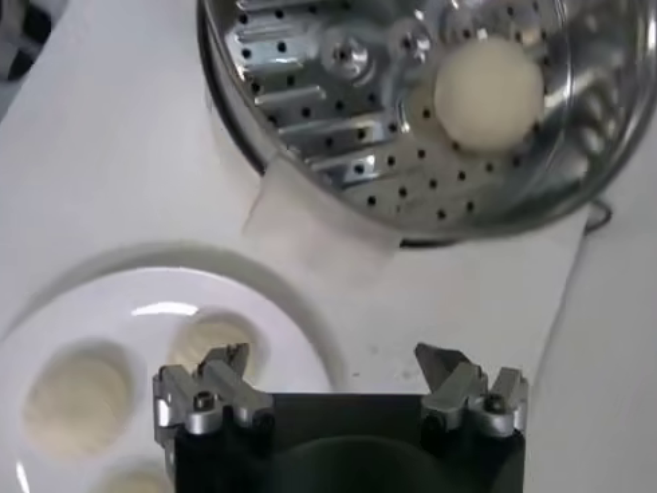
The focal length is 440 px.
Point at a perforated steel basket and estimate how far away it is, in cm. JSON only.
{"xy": [322, 67], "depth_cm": 30.1}
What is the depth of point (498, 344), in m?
0.477
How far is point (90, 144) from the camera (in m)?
0.399
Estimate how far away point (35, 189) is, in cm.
38.6
